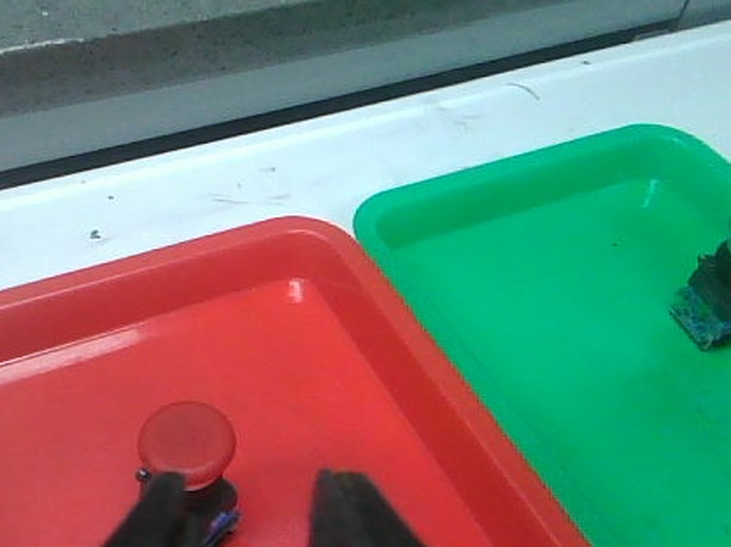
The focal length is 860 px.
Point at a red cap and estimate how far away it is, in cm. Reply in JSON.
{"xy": [184, 437], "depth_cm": 33.6}
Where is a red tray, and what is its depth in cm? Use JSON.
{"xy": [18, 393], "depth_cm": 43.7}
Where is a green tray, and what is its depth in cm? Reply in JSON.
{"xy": [539, 262], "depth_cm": 52.6}
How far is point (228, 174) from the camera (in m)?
0.569
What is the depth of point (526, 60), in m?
0.681
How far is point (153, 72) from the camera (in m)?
0.526
